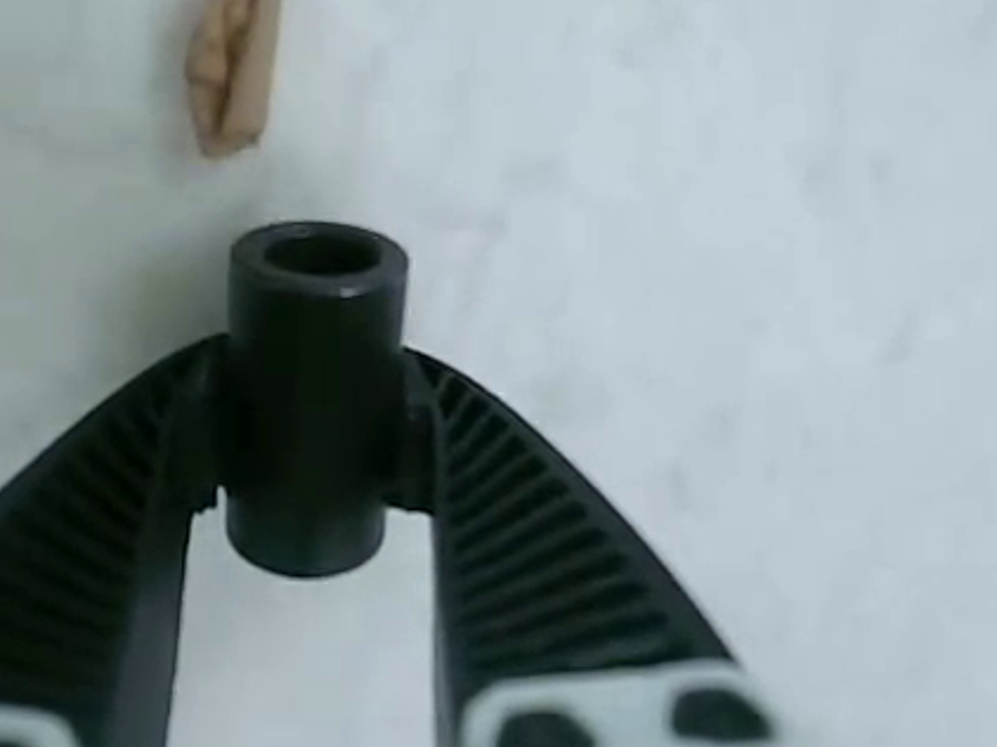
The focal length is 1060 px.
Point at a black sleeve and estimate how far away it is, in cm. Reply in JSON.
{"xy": [313, 405], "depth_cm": 11.3}
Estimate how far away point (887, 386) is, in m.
0.14
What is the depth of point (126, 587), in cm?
9.1
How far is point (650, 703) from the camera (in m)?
0.08
